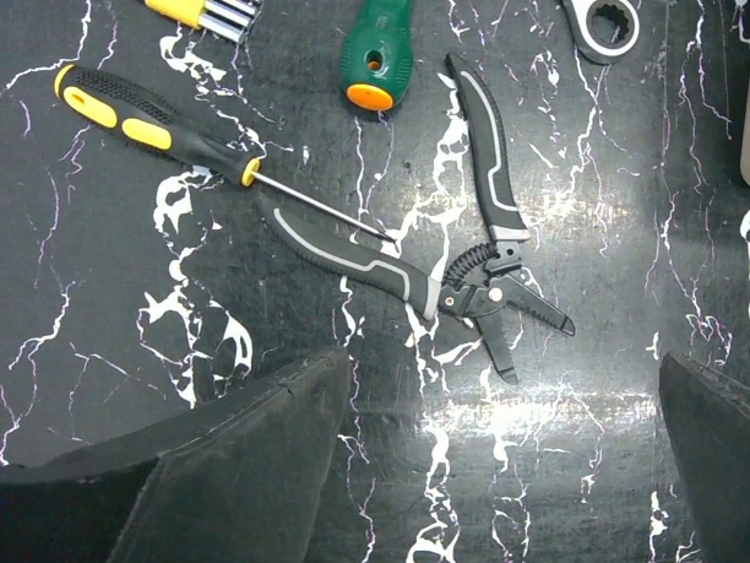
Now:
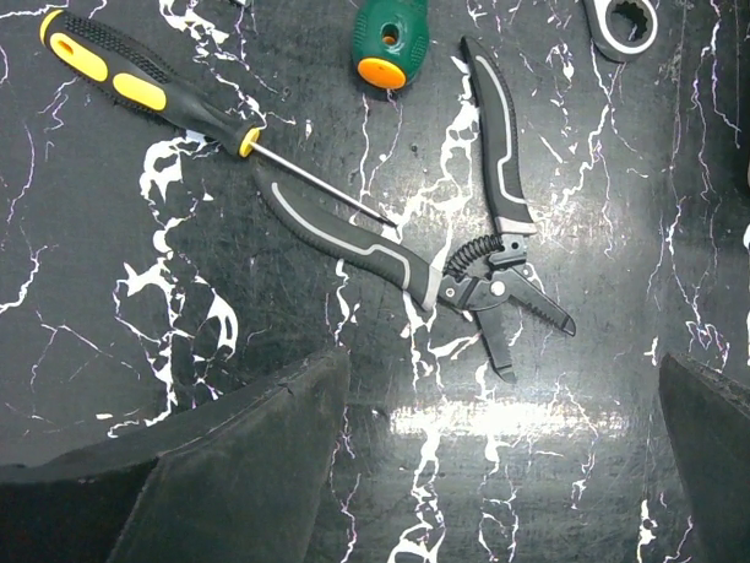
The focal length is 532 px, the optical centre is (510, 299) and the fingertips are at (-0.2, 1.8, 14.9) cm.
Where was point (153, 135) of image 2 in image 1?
[163, 172]
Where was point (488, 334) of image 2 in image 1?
[489, 339]
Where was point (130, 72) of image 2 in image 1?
[137, 117]
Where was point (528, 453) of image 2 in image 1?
[536, 451]
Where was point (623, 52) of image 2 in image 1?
[606, 54]
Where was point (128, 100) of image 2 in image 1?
[137, 142]
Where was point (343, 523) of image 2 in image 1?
[362, 525]
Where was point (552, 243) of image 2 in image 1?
[547, 247]
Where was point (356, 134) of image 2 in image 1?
[350, 155]
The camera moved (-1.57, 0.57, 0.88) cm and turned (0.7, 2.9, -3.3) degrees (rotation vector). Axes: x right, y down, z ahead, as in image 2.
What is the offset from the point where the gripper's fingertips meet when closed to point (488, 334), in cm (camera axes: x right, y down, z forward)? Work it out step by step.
Match in image 1: (489, 339)
Lens distortion: small
Without the rotation = (489, 339) rotated by (-0.7, -2.9, 3.3) degrees = (459, 344)
Shift in x = 459 - 488 = -29 px
Pixels from centre = 459 - 510 = -51 px
Depth = (focal length * move right - pixels from centre * move ahead) / shift = (532 * (-1.57) - (-51) * 0.88) / (-29) = (-835.24 - (-44.88)) / (-29) = -790.36 / (-29) = 27.3 cm
Right of the camera = (x - centre x) * depth / focal length = (488 - 510) * 27.3 / 532 = -1.1 cm
Down from the camera = (y - centre y) * depth / focal length = (334 - 299) * 27.3 / 532 = 1.8 cm
From the fingertips = (right, down, depth) - fingertips = (-1.1, 1.8, 27.3) - (-0.2, 1.8, 14.9) = (-0.9, 0.0, 12.4) cm
Is that point where the fingertips would close? no
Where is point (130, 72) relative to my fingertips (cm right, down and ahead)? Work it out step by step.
Match in image 1: (137, 117)
Lens distortion: small
Without the rotation = (137, 117) rotated by (-0.7, -2.9, 3.3) degrees = (109, 95)
Shift in y = 95 - 72 = 23 px
Pixels from centre = 95 - 299 = -204 px
Depth = (focal length * move down - pixels from centre * move ahead) / shift = (532 * 0.57 - (-204) * 0.88) / 23 = (303.24 - (-179.52)) / 23 = 482.76 / 23 = 21.0 cm
Right of the camera ~ -15.2 cm
Down from the camera ~ -9.1 cm
From the fingertips = (right, down, depth) - fingertips = (-15.2, -9.1, 21.0) - (-0.2, 1.8, 14.9) = (-15.0, -10.9, 6.1) cm
Is that point where the fingertips would close? no
